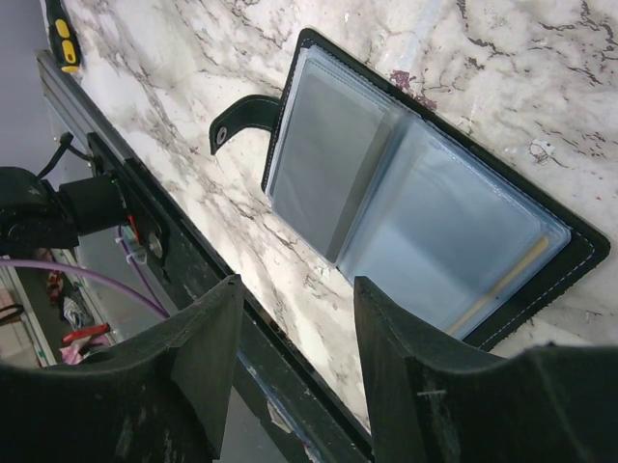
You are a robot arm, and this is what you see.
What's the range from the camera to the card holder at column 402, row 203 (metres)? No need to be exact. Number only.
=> 0.16
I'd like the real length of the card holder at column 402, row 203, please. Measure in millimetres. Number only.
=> 172
